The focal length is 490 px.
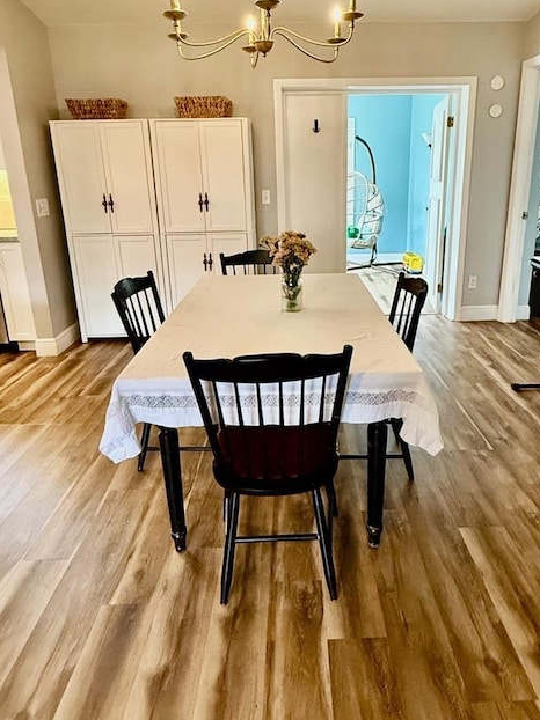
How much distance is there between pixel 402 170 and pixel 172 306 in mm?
4800

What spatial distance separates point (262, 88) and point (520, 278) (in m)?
2.87

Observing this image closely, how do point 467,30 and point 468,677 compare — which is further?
point 467,30

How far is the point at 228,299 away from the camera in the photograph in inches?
98.8

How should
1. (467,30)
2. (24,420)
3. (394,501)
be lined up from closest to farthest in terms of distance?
(394,501)
(24,420)
(467,30)

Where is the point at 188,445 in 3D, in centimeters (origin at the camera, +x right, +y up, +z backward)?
(-44, -46, -278)

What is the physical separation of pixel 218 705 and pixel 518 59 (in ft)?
15.6

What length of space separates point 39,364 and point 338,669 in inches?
131

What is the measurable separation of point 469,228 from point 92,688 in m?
4.18

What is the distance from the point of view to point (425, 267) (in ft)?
18.2

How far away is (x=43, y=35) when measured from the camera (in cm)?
386

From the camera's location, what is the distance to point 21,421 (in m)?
3.13

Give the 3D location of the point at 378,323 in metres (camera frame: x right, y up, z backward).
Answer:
(0.47, 0.16, -2.08)

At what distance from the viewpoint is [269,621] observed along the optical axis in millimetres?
1690

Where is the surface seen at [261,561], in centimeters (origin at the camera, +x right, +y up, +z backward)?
(-3, -76, -193)

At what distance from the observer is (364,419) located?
1677mm

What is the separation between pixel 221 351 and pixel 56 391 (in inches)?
83.9

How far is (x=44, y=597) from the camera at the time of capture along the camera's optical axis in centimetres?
186

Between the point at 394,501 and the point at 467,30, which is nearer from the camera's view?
the point at 394,501

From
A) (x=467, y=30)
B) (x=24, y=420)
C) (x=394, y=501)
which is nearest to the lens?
(x=394, y=501)

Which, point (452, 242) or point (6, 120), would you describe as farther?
point (452, 242)

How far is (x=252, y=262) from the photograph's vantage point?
10.6ft

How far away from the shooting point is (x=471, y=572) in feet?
5.98
